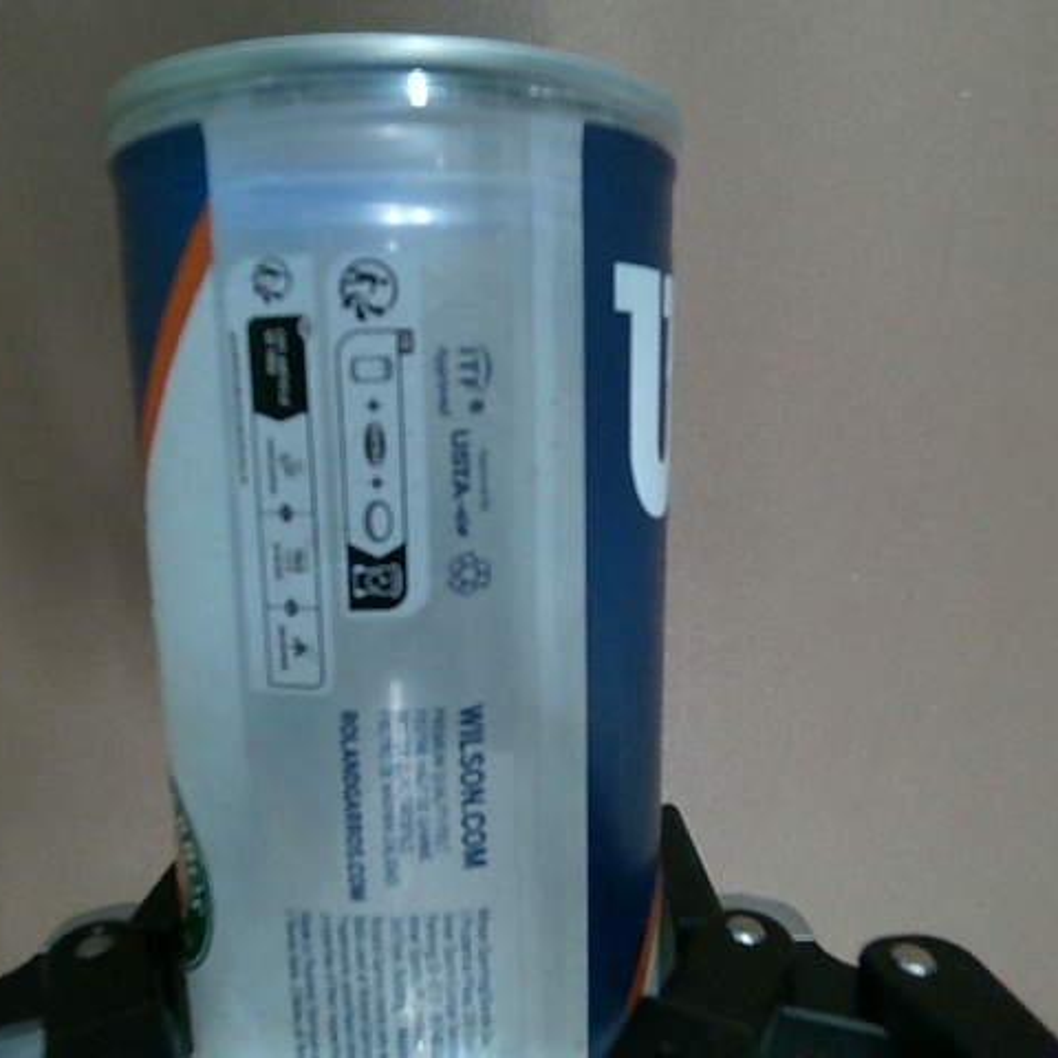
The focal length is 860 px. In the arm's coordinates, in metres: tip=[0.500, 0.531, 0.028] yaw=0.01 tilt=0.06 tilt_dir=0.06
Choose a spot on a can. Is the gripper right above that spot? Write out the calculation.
Can: at (400, 258)
Where the gripper would land: (443, 769)
Offset right in the image ≈ -0.003 m
Offset up in the image ≈ 0.096 m
Image right, in the arm's axes = (cos(yaw), sin(yaw)) = (cos(0.01), sin(0.01)) = (1.000, 0.010)
Image up, in the arm's axes = (-sin(yaw), cos(yaw)) = (-0.010, 1.000)
Move = offset right × image right + offset up × image up = -0.003 × (1.000, 0.010) + 0.096 × (-0.010, 1.000) = (-0.004, 0.096) m
New position = tip + move = (0.500, 0.531) + (-0.004, 0.096) = (0.496, 0.627) m
Length of the move = √((-0.004)² + 0.096²) = 0.096 m
Lined up (within 0.02 m)? 0.096 ≥ 0.02, so no
